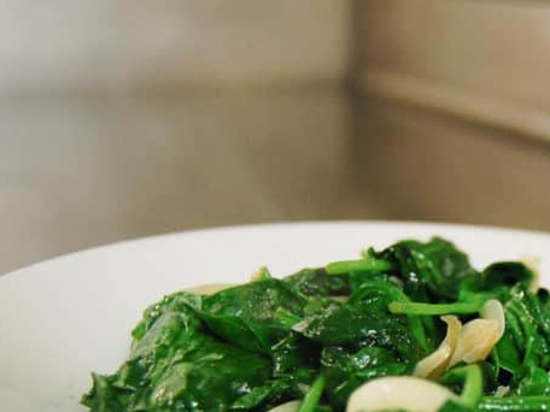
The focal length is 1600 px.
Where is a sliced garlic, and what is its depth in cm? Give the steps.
Pixel: (397, 396)
Edges: (349, 399), (451, 393)
Span in the image = √((451 − 349)² + (399 − 393)²) = 102 px
Physical span ≈ 1.7 cm
Depth = focal length × physical span ÷ span in the image = 1600 × 1.7 ÷ 102 = 26.7 cm
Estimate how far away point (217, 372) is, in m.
0.309
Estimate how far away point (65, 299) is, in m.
0.323
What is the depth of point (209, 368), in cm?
30.8
